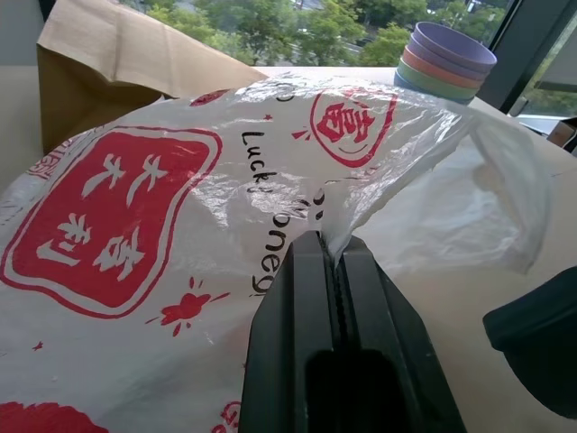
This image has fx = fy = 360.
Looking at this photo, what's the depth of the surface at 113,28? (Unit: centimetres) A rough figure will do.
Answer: 32 centimetres
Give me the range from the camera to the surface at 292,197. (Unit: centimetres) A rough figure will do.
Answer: 12 centimetres
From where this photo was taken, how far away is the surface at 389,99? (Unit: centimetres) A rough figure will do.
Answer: 14 centimetres
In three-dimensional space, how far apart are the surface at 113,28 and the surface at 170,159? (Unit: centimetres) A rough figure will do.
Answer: 25 centimetres
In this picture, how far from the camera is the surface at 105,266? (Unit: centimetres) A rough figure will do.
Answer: 12 centimetres
